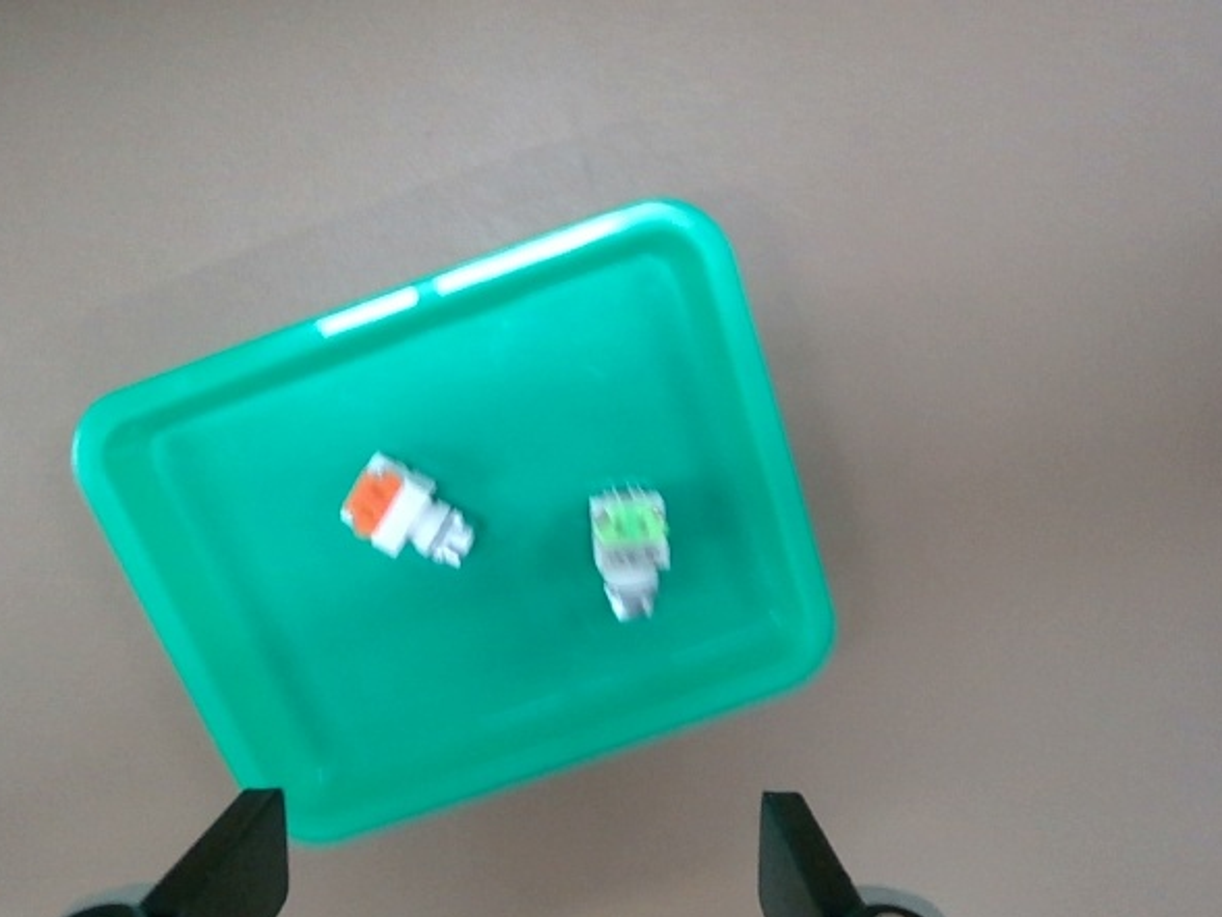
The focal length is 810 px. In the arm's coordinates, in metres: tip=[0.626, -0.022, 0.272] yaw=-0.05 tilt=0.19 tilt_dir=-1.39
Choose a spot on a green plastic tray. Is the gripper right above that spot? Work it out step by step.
Green plastic tray: pixel (581, 362)
Spot straight below the gripper: (533, 483)
Error right in the picture ≈ 0.027 m
Error up in the picture ≈ 0.063 m
Picture right, in the arm's axes = (cos(yaw), sin(yaw)) = (cos(-0.05), sin(-0.05)) = (0.999, -0.050)
Picture up, in the arm's axes = (-sin(yaw), cos(yaw)) = (0.050, 0.999)
Move = error right × picture right + error up × picture up = 0.027 × (0.999, -0.050) + 0.063 × (0.050, 0.999) = (0.030, 0.062) m
Goal = tip + move = (0.626, -0.022) + (0.030, 0.062) = (0.656, 0.040) m
Length of the move = √(0.030² + 0.062²) = 0.069 m
Lined up (within 0.02 m)? 0.069 ≥ 0.02, so no
